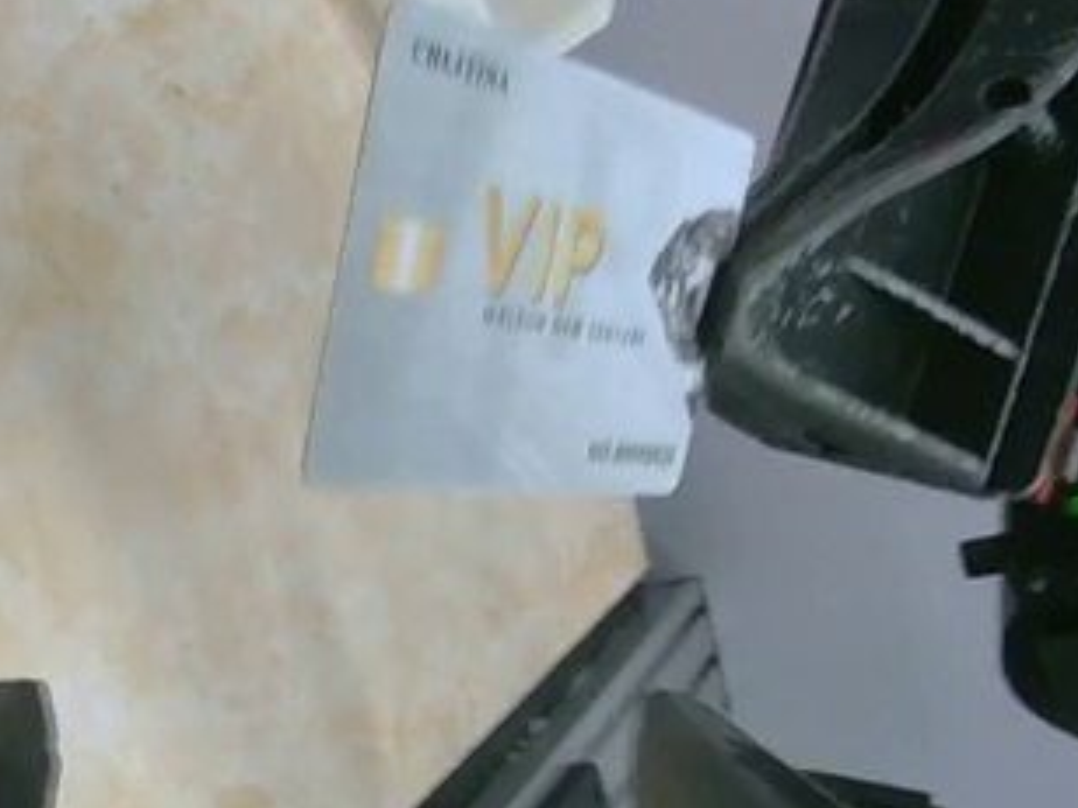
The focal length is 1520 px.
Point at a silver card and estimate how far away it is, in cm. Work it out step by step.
Location: (547, 183)
Edges: (480, 489), (575, 65)
Size in pixels = √((575 - 480)² + (489 - 65)²) = 435 px
Actual size ≈ 5.3 cm
Distance from the camera = focal length · actual size / size in pixels = 1520 · 5.3 / 435 = 18.5 cm
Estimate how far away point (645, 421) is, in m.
0.21
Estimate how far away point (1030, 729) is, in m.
0.76
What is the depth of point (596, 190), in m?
0.19
